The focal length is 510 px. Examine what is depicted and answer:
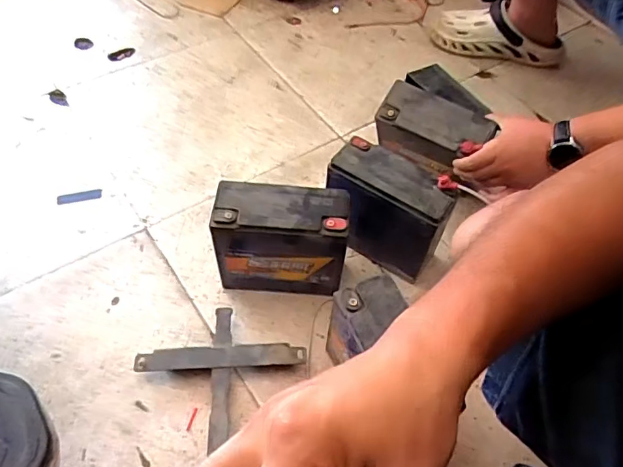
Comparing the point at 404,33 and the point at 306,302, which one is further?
the point at 404,33

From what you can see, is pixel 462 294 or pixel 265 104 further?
pixel 265 104

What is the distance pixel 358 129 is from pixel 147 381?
2.000 ft

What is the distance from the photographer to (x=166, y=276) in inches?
31.38

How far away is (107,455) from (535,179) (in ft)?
2.240

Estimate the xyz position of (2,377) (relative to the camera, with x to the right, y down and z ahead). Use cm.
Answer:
(-30.4, 14.2, 51.4)

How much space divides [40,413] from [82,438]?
182mm

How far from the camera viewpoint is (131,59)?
3.622 ft

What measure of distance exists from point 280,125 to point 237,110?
9.7 centimetres

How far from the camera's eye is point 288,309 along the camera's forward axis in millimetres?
778

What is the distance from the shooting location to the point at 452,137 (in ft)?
2.549

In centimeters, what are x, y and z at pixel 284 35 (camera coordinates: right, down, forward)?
(-6.1, -45.6, 117.1)

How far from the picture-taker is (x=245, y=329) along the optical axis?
2.433ft

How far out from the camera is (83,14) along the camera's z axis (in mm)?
1162

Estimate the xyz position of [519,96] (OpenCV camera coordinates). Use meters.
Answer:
(0.458, -0.302, 1.095)

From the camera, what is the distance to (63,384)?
0.694 metres

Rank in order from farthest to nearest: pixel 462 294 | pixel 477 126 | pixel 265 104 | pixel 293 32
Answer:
pixel 293 32 → pixel 265 104 → pixel 477 126 → pixel 462 294

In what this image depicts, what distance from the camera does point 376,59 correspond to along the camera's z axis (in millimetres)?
1139

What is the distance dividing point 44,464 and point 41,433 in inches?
1.09

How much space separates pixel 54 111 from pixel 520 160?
0.852 meters

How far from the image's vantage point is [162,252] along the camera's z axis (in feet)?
2.701

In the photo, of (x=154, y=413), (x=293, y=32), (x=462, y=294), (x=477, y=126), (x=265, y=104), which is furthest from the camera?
(x=293, y=32)

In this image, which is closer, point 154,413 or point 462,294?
point 462,294
